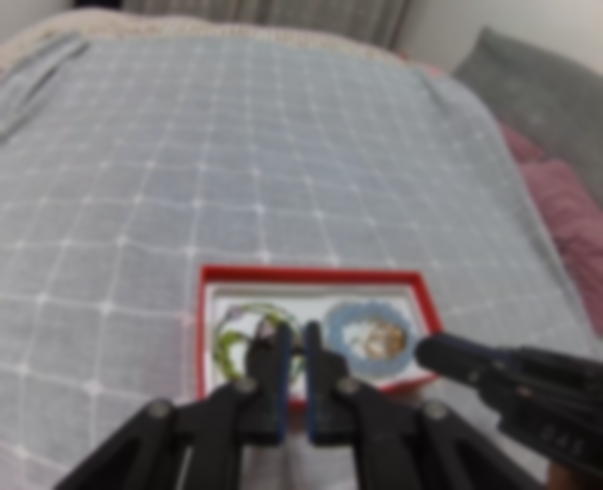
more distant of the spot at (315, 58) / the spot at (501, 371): spot at (315, 58)
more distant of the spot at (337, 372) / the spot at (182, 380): spot at (182, 380)
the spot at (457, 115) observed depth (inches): 23.0
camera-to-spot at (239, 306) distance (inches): 7.3
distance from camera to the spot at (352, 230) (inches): 13.1
